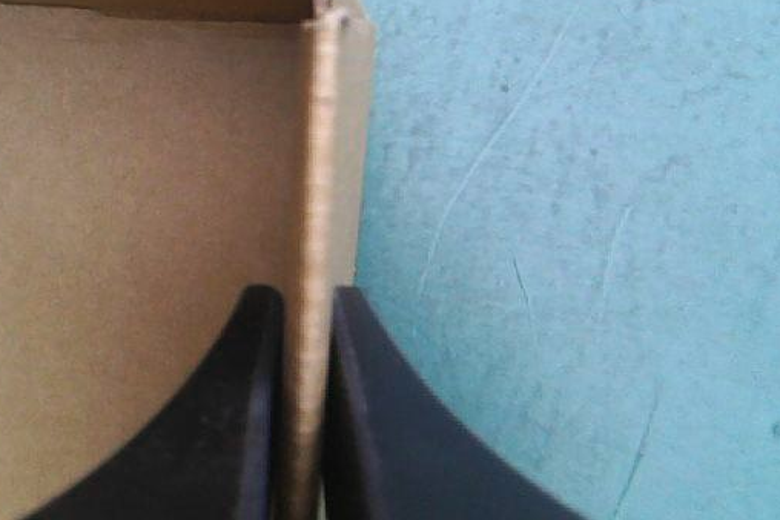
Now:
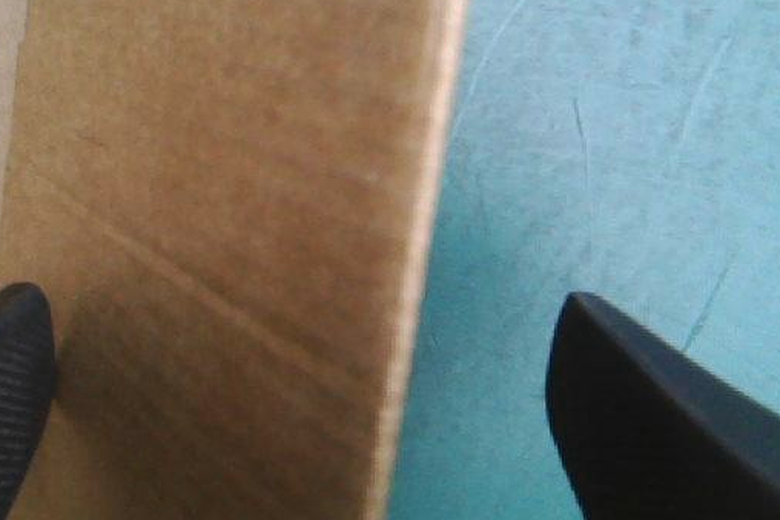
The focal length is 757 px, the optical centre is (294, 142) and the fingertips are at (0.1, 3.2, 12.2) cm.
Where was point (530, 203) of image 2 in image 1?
[487, 349]
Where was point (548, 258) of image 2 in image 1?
[507, 397]
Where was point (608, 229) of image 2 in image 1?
[554, 369]
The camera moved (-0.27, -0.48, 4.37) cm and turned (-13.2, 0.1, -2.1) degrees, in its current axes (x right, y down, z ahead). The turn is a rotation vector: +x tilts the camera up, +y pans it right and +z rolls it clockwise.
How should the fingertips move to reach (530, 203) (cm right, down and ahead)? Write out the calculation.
Same point in image 1: (487, 349)
Lens distortion: small
With the camera's turn undone = (487, 349) rotated by (13.2, -0.1, 2.1) degrees = (474, 176)
Parallax in x = 474 - 530 = -56 px
Pixels from centre = 474 - 294 = 180 px
Depth = (focal length * move right - pixels from centre * move ahead) / parallax = (757 * (-0.27) - 180 * 4.37) / (-56) = (-204.39 - 786.6) / (-56) = -990.99 / (-56) = 17.7 cm
Right of the camera = (x - centre x) * depth / focal length = (530 - 294) * 17.7 / 757 = 5.5 cm
Down from the camera = (y - centre y) * depth / focal length = (203 - 142) * 17.7 / 757 = 1.4 cm
Offset = (right, down, depth) - fingertips = (5.5, 1.4, 17.7) - (0.1, 3.2, 12.2) = (5.4, -1.8, 5.5) cm
If I closed now, would that point be between the fingertips? no
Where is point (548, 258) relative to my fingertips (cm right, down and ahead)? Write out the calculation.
Same point in image 1: (507, 397)
Lens distortion: small
With the camera's turn undone = (507, 397) rotated by (13.2, -0.1, 2.1) degrees = (489, 221)
Parallax in x = 489 - 548 = -59 px
Pixels from centre = 489 - 294 = 195 px
Depth = (focal length * move right - pixels from centre * move ahead) / parallax = (757 * (-0.27) - 195 * 4.37) / (-59) = (-204.39 - 852.15) / (-59) = -1056.54 / (-59) = 17.9 cm
Right of the camera = (x - centre x) * depth / focal length = (548 - 294) * 17.9 / 757 = 6.0 cm
Down from the camera = (y - centre y) * depth / focal length = (258 - 142) * 17.9 / 757 = 2.7 cm
Offset = (right, down, depth) - fingertips = (6.0, 2.7, 17.9) - (0.1, 3.2, 12.2) = (5.9, -0.5, 5.7) cm
If I closed now, would that point be between the fingertips? no
